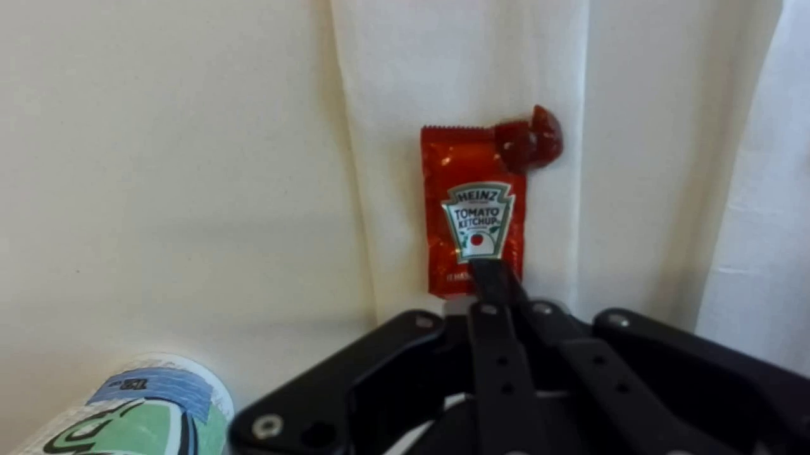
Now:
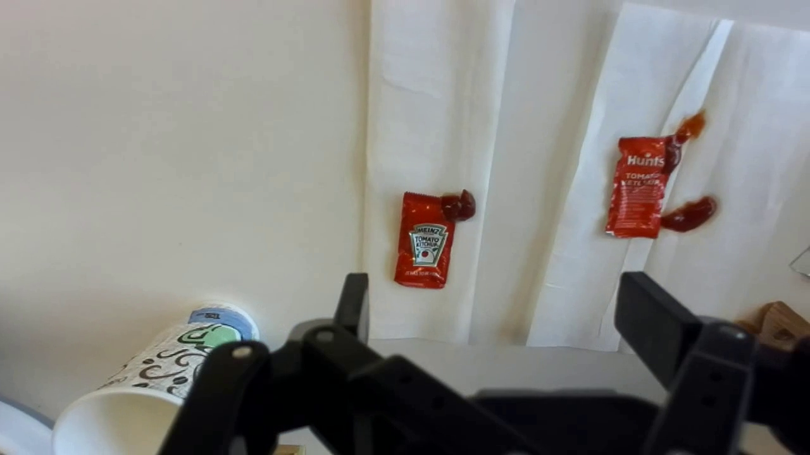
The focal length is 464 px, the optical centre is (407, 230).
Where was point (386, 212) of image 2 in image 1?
[394, 170]
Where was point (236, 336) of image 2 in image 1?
[173, 417]
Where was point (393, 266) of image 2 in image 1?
[424, 268]
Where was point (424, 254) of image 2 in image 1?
[475, 240]
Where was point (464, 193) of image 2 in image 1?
[538, 113]
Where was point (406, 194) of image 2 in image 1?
[426, 132]
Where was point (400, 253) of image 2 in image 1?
[432, 243]
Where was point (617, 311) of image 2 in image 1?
on the gripper
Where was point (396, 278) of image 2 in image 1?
[432, 288]
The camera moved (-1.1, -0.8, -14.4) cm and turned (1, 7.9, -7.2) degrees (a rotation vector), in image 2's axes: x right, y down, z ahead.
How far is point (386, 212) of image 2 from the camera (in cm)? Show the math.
In image 1: (394, 170)
Lens distortion: small
Corrected for the turn = (394, 170) rotated by (-1, -7.9, 7.2) degrees = (337, 172)
Disparity in x = 337 - 386 = -49 px
Pixels from centre = 337 - 407 = -70 px
Depth = (focal length * move right - pixels from centre * move ahead) / disparity = (464 * (-1.1) - (-70) * (-14.4)) / (-49) = (-510.4 - 1008) / (-49) = -1518.4 / (-49) = 31.0 cm
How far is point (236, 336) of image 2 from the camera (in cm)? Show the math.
In image 1: (173, 417)
Lens distortion: small
Corrected for the turn = (173, 417) rotated by (-1, -7.9, 7.2) degrees = (59, 406)
Disparity in x = 59 - 236 = -177 px
Pixels from centre = 59 - 407 = -348 px
Depth = (focal length * move right - pixels from centre * move ahead) / disparity = (464 * (-1.1) - (-348) * (-14.4)) / (-177) = (-510.4 - 5011.2) / (-177) = -5521.6 / (-177) = 31.2 cm
